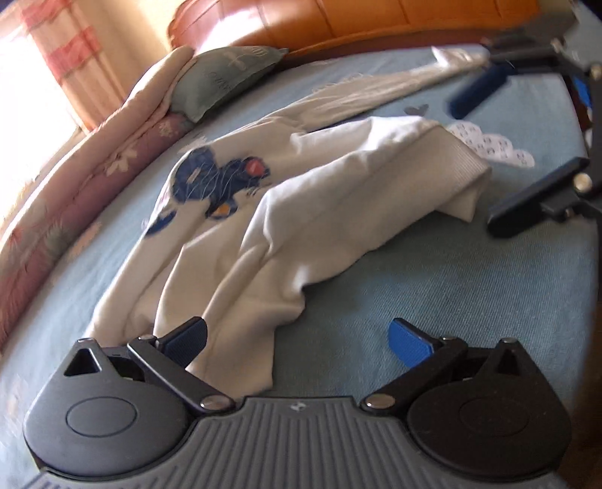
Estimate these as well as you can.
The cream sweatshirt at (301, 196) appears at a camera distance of 17 cm.
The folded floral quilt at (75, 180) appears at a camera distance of 65 cm.
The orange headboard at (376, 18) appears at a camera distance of 56 cm.
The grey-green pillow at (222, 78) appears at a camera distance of 74 cm.
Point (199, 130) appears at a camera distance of 73 cm.
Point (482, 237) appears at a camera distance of 16 cm.
